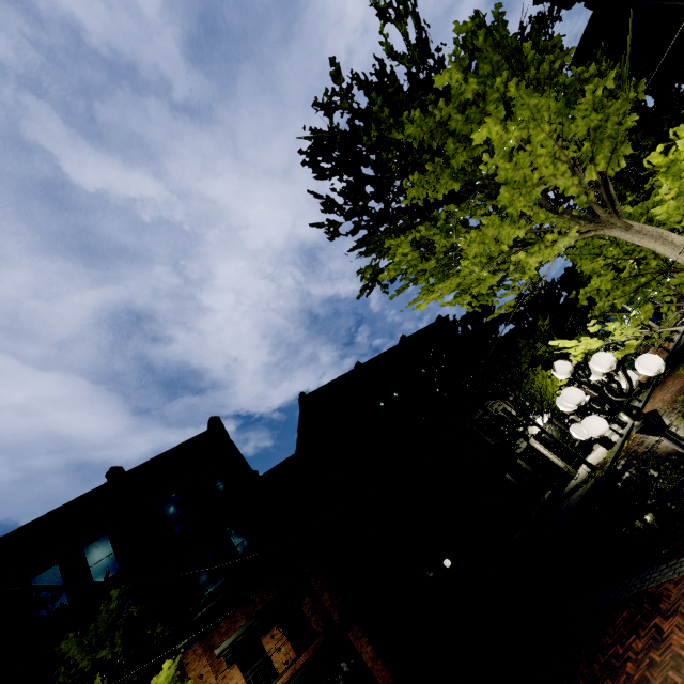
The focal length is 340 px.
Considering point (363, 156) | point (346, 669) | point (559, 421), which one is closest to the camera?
point (363, 156)

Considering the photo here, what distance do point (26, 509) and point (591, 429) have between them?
11120cm

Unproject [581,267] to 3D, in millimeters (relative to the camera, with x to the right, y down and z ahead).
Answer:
(4374, -1354, 6234)

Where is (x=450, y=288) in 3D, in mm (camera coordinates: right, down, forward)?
(2166, -1078, 6828)

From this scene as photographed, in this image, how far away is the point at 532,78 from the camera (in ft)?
15.0

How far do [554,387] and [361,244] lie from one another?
1564 cm

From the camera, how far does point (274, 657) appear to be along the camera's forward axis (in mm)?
12906

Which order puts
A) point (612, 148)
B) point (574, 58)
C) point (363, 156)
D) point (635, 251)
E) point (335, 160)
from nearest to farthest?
point (612, 148) → point (635, 251) → point (363, 156) → point (335, 160) → point (574, 58)

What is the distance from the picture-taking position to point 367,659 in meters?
13.0

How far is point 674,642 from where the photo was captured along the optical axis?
562 centimetres

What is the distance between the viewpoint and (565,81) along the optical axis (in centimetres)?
454

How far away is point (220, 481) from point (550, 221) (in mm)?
18103

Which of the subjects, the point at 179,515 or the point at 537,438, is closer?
the point at 179,515

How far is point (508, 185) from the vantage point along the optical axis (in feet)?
15.3

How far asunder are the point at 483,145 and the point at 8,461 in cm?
11212

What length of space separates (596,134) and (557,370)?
308 centimetres

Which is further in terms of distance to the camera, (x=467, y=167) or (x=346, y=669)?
(x=346, y=669)

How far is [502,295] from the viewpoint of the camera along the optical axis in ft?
24.3

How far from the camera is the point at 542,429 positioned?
18.9 metres

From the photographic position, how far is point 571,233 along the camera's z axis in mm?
4824

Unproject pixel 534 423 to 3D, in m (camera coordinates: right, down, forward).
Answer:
(10.41, 4.41, 18.45)

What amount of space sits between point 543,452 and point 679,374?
820 centimetres

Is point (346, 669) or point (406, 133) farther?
point (346, 669)
